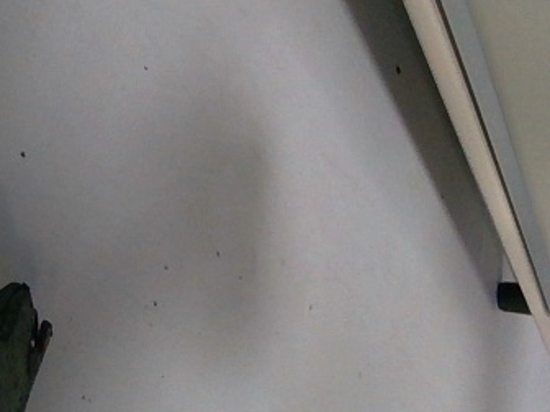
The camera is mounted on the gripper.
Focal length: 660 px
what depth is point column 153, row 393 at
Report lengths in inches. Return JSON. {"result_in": 5.0}
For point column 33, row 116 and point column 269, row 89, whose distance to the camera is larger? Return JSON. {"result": "point column 269, row 89"}
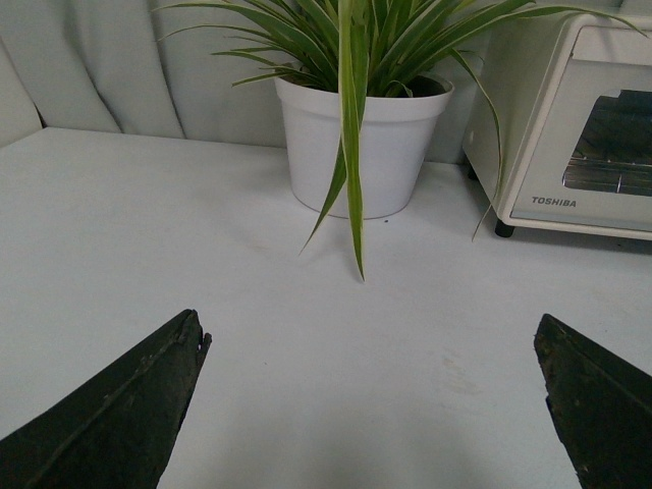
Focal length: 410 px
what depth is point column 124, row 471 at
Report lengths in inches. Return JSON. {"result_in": 2.7}
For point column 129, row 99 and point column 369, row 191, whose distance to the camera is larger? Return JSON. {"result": "point column 129, row 99"}
